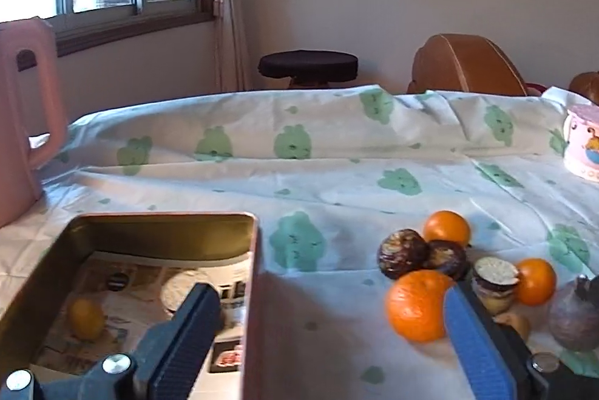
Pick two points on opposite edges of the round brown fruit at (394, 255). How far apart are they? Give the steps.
Physical size: about 3.7 cm
Edges: (377, 263), (426, 242)
Size in pixels = sqrt((426 - 377)^2 + (263 - 242)^2) = 53 px
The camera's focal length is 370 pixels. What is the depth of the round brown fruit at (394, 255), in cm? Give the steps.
Depth = focal length * physical size / size in pixels = 370 * 3.7 / 53 = 25.8 cm
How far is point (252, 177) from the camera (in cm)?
38.5
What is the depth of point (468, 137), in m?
0.46
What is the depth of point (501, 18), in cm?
215.5
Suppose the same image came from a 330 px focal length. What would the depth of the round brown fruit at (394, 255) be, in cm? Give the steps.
Depth = focal length * physical size / size in pixels = 330 * 3.7 / 53 = 23.0 cm
